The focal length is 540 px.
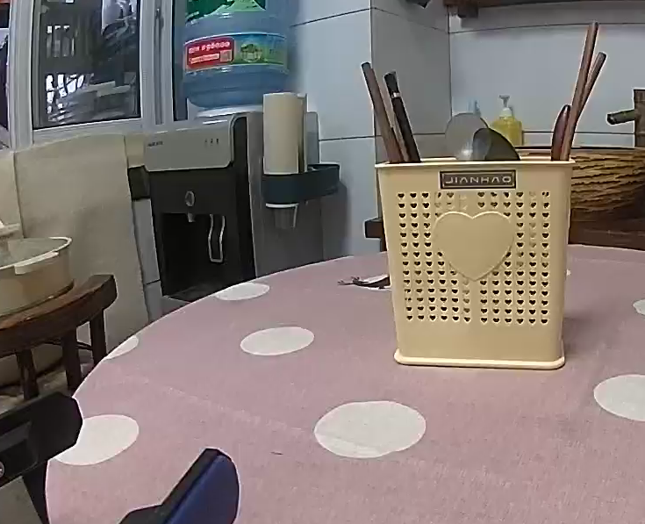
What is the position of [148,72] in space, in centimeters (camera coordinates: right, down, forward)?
(-46.8, -48.2, 129.2)

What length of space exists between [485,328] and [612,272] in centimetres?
32.2

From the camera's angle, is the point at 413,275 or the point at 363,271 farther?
the point at 363,271

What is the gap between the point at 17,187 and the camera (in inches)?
40.08

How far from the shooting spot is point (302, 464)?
29.5 cm

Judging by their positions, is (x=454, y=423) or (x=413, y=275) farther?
(x=413, y=275)

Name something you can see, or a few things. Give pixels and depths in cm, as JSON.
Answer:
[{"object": "basket", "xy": [602, 180], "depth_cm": 90.3}]

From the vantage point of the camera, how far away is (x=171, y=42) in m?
1.32

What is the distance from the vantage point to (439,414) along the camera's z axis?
0.33 m

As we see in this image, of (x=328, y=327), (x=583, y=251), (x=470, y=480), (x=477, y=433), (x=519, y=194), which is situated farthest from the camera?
(x=583, y=251)

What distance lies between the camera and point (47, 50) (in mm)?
1126

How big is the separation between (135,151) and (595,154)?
1.02 meters

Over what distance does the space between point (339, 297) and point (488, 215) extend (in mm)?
283

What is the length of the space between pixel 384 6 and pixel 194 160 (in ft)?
1.81

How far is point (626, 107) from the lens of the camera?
1.17 metres

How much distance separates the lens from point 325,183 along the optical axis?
116.5 cm

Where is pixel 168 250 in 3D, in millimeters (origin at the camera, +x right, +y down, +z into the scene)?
(-375, -31, 1275)

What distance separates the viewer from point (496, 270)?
1.211ft
